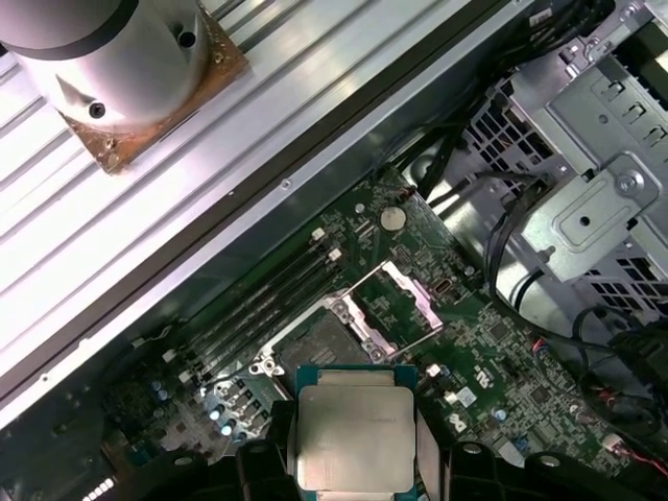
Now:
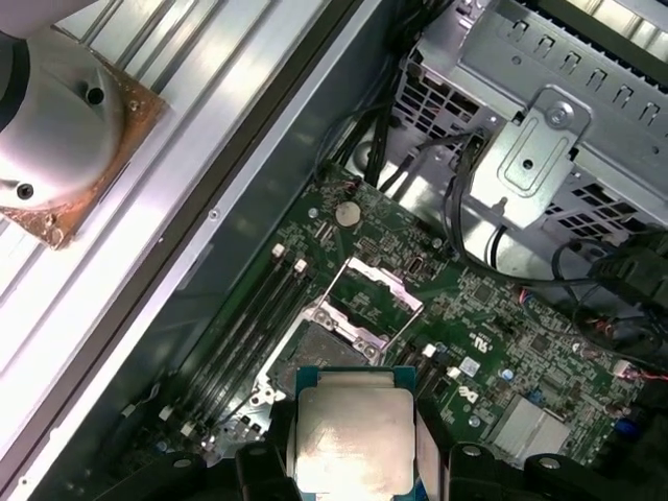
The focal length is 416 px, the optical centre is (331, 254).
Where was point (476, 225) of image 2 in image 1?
[511, 265]
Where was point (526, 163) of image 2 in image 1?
[583, 220]
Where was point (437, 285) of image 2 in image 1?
[458, 311]
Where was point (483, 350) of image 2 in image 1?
[484, 385]
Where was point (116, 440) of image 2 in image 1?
[118, 368]
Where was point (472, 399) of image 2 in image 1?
[459, 428]
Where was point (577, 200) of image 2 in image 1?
[619, 270]
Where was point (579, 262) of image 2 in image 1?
[600, 329]
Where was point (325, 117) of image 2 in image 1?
[404, 121]
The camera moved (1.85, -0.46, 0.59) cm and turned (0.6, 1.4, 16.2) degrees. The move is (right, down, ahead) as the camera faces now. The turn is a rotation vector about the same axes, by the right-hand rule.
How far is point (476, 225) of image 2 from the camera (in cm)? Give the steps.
In image 1: (511, 265)
Lens distortion: small
Corrected for the turn = (511, 265) rotated by (-0.6, -1.4, -16.2) degrees = (496, 220)
Disparity in x = 496 - 476 = 20 px
Pixels from centre = 496 - 331 = 165 px
Depth = (focal length * move right - pixels from centre * move ahead) / disparity = (416 * 1.85 - 165 * 0.59) / 20 = (769.6 - 97.35) / 20 = 672.25 / 20 = 33.6 cm
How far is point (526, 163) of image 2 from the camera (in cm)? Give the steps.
In image 1: (583, 220)
Lens distortion: small
Corrected for the turn = (583, 220) rotated by (-0.6, -1.4, -16.2) degrees = (551, 158)
Disparity in x = 551 - 526 = 25 px
Pixels from centre = 551 - 331 = 220 px
Depth = (focal length * move right - pixels from centre * move ahead) / disparity = (416 * 1.85 - 220 * 0.59) / 25 = (769.6 - 129.8) / 25 = 639.8 / 25 = 25.6 cm
